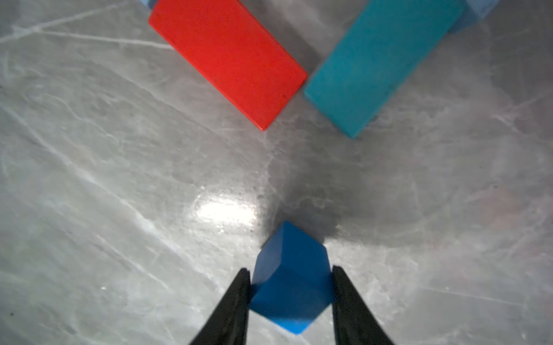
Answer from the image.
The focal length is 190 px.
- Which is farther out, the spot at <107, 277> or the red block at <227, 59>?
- the spot at <107, 277>
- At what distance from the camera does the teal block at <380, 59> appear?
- 7.8 cm
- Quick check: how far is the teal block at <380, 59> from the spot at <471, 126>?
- 5.9 cm
